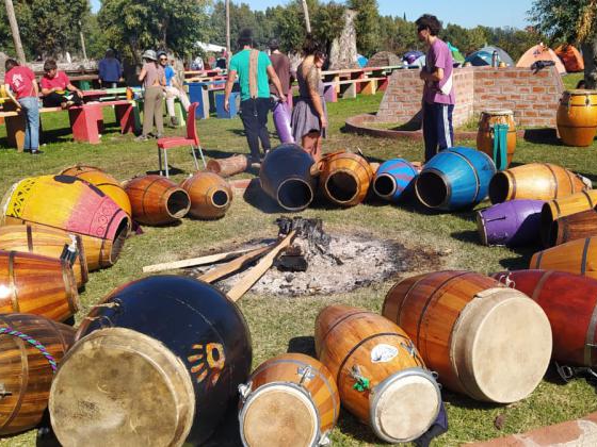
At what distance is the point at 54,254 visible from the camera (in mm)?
4953

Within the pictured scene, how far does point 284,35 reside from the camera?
157ft

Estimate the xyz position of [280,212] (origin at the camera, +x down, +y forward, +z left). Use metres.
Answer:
(-0.14, 7.43, 0.21)

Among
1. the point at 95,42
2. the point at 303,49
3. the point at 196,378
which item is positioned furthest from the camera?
the point at 95,42

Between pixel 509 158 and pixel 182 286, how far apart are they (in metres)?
7.02

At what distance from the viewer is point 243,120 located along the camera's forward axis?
32.1 ft

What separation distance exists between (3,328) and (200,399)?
120 cm

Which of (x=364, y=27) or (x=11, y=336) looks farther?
(x=364, y=27)

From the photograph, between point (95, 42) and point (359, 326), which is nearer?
point (359, 326)

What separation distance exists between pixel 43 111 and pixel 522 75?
10.1 m

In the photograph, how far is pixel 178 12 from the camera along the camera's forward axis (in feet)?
126

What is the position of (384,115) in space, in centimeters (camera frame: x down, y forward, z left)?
(-244, 1375, -194)

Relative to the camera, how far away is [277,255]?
560 centimetres

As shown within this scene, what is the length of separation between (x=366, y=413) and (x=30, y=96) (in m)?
11.6

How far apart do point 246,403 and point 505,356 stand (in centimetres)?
134

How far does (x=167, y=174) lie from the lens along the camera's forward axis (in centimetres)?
909

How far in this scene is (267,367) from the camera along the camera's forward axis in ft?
9.83

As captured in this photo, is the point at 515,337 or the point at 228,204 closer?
the point at 515,337

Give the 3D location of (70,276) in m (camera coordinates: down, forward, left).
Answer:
(0.36, 4.37, 1.56)

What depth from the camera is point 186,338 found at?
280 cm

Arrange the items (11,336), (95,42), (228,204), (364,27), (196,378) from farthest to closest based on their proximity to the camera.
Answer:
(95,42) > (364,27) > (228,204) > (11,336) > (196,378)

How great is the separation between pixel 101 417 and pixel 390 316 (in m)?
1.76

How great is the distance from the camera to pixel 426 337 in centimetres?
330
